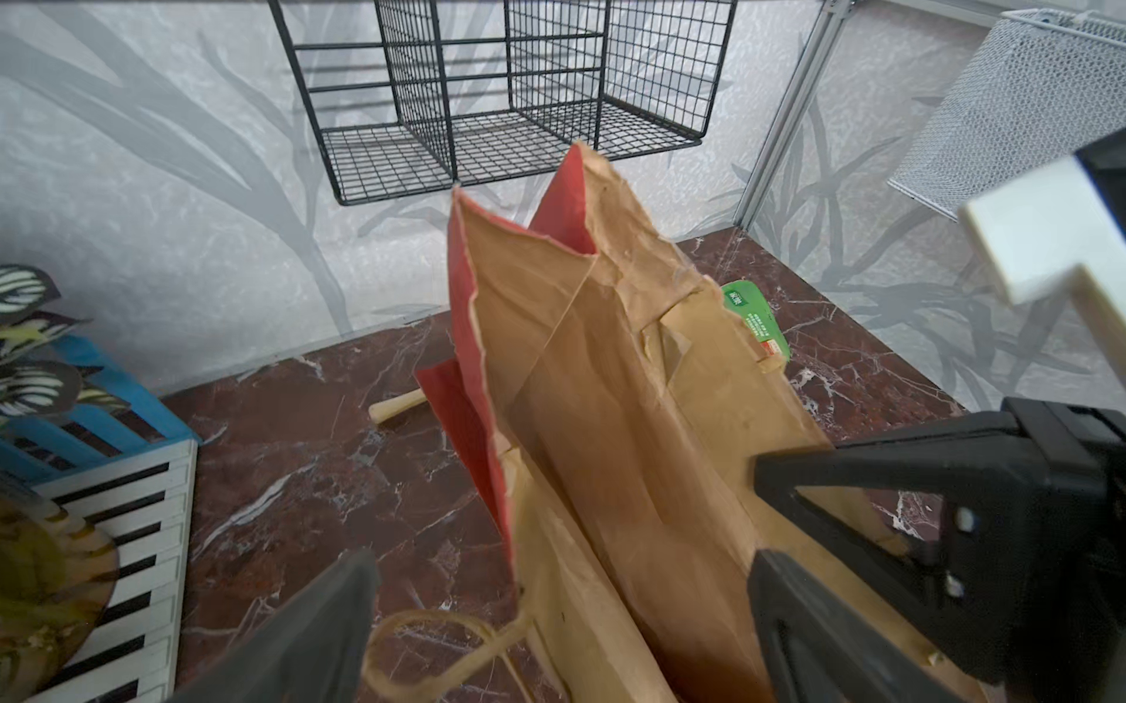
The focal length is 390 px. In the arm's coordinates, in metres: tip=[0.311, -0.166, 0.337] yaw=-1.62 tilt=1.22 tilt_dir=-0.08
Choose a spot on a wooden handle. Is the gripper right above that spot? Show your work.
Wooden handle: at (381, 411)
Spot straight below the gripper: (524, 694)
Offset right in the picture ≈ -0.185 m
Offset up in the picture ≈ 0.239 m
Picture right, in the arm's axes = (cos(yaw), sin(yaw)) = (cos(-1.62), sin(-1.62)) = (-0.049, -0.999)
Picture up, in the arm's axes = (-sin(yaw), cos(yaw)) = (0.999, -0.049)
Move = offset right · picture right + offset up · picture up = -0.185 · (-0.049, -0.999) + 0.239 · (0.999, -0.049) = (0.248, 0.173) m
Target = tip + move = (0.311, -0.166) + (0.248, 0.173) = (0.559, 0.007) m
Length of the move = √(0.248² + 0.173²) = 0.302 m
Lined up (within 0.02 m)? 0.302 ≥ 0.02, so no
